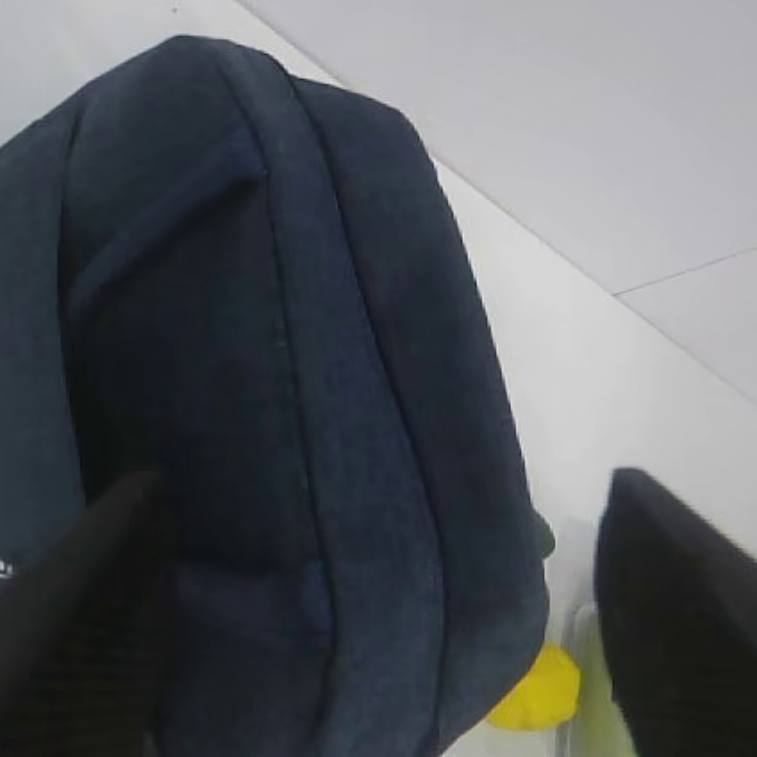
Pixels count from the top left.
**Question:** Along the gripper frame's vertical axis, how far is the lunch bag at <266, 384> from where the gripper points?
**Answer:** 24 millimeters down

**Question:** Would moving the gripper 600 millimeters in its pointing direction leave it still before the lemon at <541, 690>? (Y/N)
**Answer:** N

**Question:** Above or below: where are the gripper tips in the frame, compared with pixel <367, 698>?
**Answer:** Above

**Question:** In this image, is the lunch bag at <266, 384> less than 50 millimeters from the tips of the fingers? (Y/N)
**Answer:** N

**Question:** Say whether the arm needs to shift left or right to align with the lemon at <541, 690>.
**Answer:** Right

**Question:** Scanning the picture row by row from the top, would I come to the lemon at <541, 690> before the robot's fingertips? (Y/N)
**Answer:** N

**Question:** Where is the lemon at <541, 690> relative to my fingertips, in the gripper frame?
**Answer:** 88 millimeters right, 296 millimeters down and 270 millimeters forward

